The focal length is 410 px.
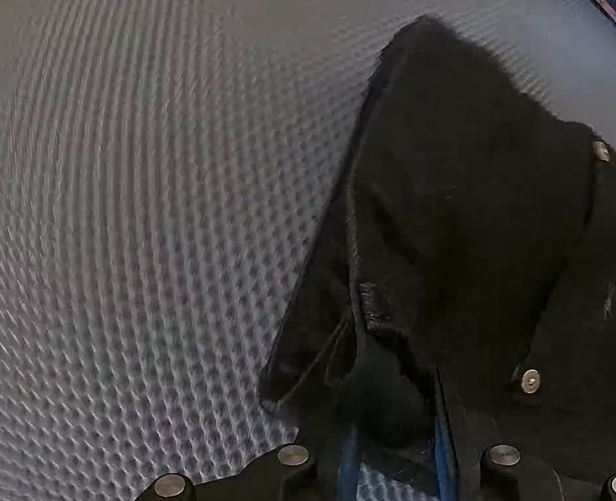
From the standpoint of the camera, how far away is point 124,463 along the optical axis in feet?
0.34

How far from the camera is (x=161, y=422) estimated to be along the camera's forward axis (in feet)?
0.36

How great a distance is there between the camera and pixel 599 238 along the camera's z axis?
14.1cm

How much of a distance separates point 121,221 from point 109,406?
57 millimetres

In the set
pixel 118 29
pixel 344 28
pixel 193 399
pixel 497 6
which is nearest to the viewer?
pixel 193 399

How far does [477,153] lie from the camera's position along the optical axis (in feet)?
0.46

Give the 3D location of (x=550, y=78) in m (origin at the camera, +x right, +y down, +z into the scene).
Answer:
(0.147, -0.112, 0.204)

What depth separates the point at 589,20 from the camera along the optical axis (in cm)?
25.6

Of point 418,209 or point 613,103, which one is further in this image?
point 613,103

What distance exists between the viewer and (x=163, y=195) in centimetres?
12.8

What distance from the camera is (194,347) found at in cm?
11.9

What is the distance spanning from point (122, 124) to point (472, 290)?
13.9 cm

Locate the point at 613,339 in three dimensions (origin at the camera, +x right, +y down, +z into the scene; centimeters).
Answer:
(13.6, 4.0, 14.1)

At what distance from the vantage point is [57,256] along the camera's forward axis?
11.3 centimetres

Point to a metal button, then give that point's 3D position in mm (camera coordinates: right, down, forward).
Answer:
(530, 381), at (83, 51, 131)

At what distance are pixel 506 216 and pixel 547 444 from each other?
0.10 m

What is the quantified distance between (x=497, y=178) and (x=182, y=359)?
12.8 cm

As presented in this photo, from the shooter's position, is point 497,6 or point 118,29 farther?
point 497,6
